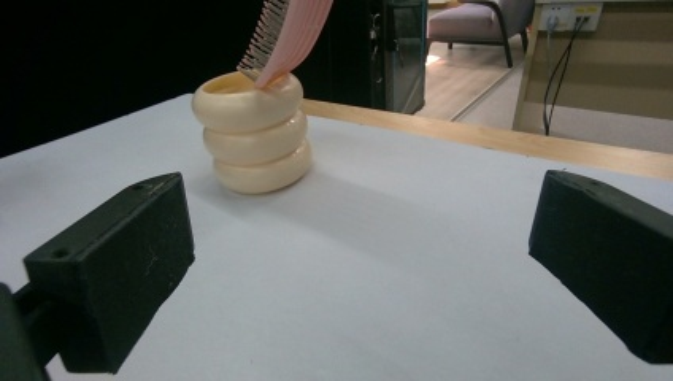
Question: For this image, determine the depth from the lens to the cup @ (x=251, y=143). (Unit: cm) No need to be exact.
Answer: The cup @ (x=251, y=143) sits about 31 centimetres away.

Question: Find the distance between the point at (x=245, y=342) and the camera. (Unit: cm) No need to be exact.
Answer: Close to 20 centimetres.

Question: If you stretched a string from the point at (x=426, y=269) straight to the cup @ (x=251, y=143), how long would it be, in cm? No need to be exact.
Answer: Roughly 18 centimetres.

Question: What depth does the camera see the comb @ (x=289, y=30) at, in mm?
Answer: It's about 252 millimetres away.

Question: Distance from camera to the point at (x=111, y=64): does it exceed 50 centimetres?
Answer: Yes

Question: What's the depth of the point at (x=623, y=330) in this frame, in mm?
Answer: Approximately 69 millimetres.

